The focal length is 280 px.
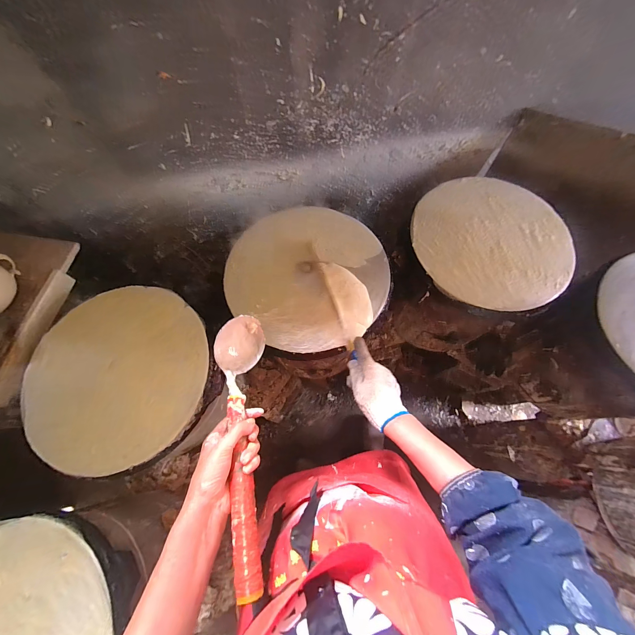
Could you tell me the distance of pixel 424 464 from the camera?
416mm

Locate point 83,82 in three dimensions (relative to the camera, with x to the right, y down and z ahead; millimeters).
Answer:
(-453, -455, 553)

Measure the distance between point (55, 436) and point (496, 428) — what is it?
1.493m

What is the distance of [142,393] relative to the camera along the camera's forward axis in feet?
2.436

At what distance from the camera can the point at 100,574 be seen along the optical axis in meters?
0.471

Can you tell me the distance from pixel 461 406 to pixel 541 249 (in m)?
1.007

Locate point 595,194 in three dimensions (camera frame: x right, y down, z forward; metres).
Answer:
(0.864, -0.381, 0.881)

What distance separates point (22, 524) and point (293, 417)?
102.0 centimetres

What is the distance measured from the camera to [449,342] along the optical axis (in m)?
0.919

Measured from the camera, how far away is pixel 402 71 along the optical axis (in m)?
0.619

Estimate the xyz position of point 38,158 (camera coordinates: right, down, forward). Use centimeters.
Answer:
(-65.7, -37.4, 67.4)

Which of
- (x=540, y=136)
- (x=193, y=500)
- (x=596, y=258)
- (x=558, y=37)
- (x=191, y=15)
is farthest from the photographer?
(x=596, y=258)

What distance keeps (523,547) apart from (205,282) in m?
1.208

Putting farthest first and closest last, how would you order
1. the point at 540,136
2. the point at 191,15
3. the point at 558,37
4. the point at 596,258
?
the point at 596,258, the point at 540,136, the point at 558,37, the point at 191,15

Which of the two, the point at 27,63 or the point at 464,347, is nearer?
the point at 27,63

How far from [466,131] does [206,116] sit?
680mm

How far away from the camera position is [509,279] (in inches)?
26.27

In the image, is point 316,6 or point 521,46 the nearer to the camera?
point 316,6

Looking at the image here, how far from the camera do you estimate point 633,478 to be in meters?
0.776

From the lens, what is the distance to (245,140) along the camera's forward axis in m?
0.700

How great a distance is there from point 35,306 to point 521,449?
1.587 metres

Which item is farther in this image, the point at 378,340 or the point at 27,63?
the point at 378,340

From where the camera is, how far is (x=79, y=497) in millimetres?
662
